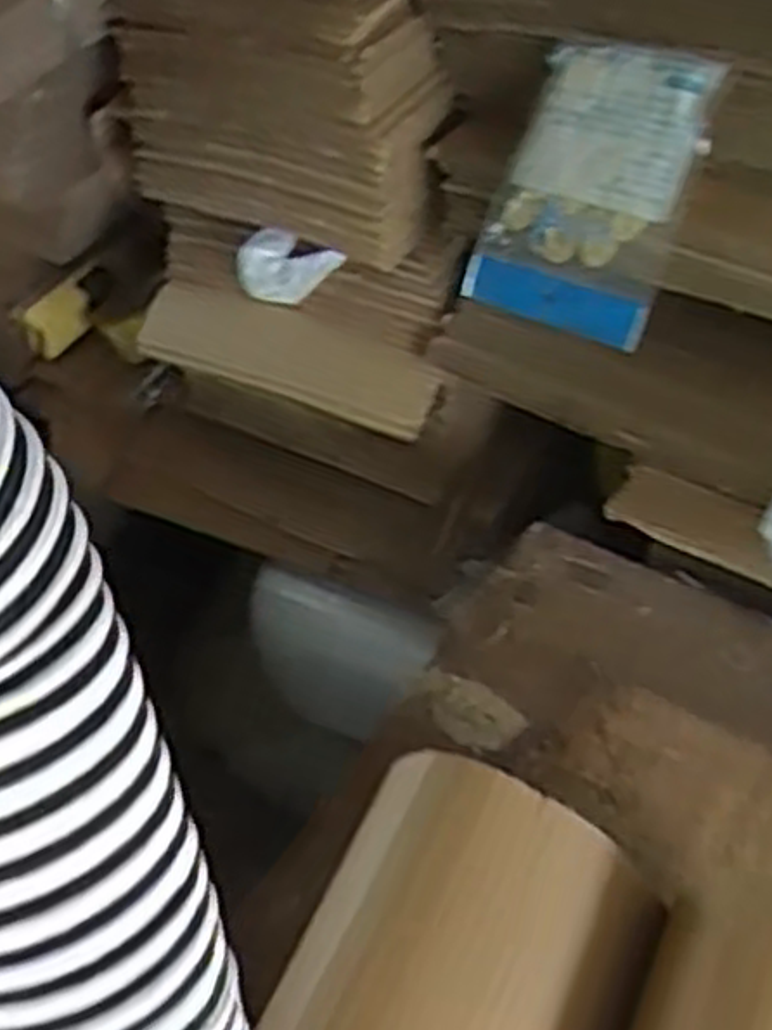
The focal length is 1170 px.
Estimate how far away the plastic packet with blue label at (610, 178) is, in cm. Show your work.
Endpoints: (644, 46), (545, 325)
Real size ~ 19.7 cm
Apparent size = sqrt((644 - 545)**2 + (325 - 46)**2) = 296 px
Depth = focal length * real size / apparent size = 1170 * 19.7 / 296 = 77.9 cm
